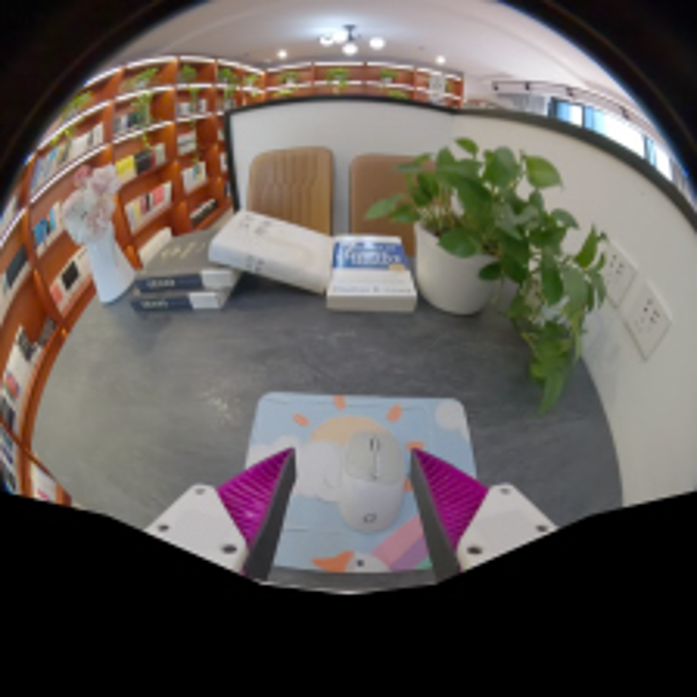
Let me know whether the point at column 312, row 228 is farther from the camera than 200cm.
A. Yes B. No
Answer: B. No
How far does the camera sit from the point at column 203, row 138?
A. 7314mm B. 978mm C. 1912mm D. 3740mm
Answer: C. 1912mm
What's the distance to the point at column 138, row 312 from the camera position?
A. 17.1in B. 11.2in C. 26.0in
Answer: A. 17.1in
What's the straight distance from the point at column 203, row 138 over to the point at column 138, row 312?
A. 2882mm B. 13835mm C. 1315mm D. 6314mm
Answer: A. 2882mm
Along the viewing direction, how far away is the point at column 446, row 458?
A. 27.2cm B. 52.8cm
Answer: A. 27.2cm
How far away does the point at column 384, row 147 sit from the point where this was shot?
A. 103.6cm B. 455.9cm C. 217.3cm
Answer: A. 103.6cm
